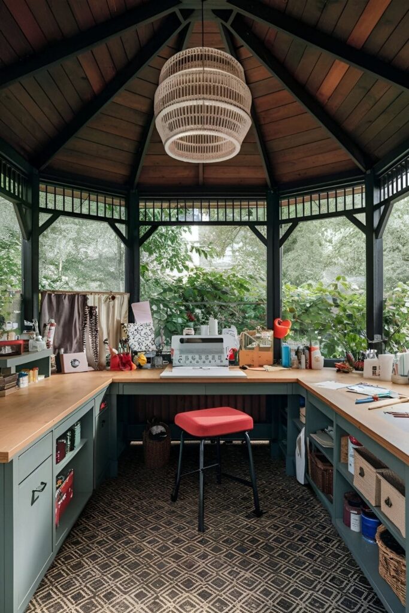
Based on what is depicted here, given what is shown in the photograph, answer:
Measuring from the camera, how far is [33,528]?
6.19 ft

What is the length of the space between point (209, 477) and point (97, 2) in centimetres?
359

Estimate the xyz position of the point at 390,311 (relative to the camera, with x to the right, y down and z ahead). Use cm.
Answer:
(189, 5, 400)

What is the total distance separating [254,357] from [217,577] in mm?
2162

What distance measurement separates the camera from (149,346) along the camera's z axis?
4.16 meters

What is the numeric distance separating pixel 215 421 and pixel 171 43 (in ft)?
9.49

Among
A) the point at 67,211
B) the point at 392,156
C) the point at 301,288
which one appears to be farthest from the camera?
the point at 301,288

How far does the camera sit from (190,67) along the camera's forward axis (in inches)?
92.7

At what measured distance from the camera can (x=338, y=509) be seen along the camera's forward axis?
256 centimetres

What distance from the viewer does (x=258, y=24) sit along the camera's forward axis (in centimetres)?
286

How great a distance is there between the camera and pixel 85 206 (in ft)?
13.4

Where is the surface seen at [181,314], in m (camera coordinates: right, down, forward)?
(-0.27, 0.09, 4.64)

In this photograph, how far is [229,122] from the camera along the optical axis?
220cm

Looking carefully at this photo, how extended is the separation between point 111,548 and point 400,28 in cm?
358

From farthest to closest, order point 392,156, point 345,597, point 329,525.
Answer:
point 392,156 > point 329,525 > point 345,597

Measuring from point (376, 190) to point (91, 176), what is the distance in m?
2.80

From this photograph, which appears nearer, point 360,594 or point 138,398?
point 360,594

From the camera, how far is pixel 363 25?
2.43 metres

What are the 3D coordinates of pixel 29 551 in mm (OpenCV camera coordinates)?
(-813, 1140, 1839)

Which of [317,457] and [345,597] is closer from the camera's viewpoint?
[345,597]

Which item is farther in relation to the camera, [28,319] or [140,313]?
[140,313]

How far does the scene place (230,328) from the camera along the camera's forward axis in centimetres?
414

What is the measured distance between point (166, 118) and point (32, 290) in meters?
2.13
